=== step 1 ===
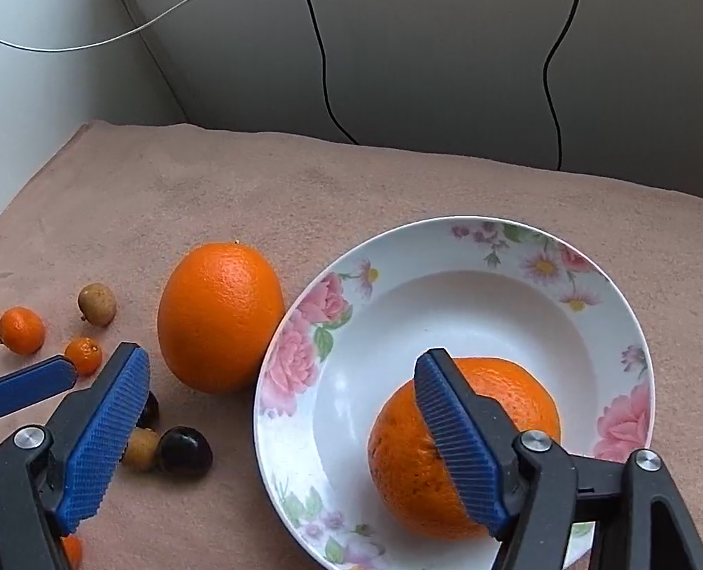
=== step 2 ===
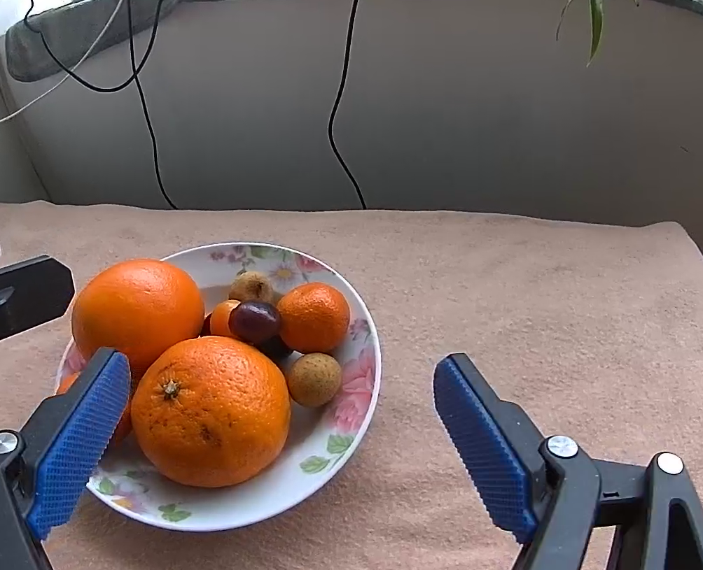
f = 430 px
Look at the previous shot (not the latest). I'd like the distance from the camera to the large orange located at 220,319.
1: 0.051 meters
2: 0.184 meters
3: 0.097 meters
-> 2
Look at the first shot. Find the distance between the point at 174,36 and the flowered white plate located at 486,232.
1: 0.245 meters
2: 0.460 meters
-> 2
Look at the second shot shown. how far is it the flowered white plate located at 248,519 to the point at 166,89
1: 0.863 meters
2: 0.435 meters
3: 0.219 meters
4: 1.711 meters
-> 2
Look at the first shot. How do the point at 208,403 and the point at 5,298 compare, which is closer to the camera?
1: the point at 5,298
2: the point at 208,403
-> 2
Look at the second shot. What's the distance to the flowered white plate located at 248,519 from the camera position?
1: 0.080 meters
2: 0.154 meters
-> 2
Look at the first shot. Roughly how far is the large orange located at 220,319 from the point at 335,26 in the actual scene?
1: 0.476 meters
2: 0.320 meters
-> 2
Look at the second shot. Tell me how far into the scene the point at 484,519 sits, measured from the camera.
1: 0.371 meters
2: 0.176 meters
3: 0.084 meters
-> 2
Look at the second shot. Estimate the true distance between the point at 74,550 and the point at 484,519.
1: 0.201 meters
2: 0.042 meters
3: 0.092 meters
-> 1
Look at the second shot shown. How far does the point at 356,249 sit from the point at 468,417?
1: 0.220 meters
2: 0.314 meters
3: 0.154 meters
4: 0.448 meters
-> 1
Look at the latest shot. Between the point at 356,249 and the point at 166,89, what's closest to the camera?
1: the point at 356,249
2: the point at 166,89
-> 1
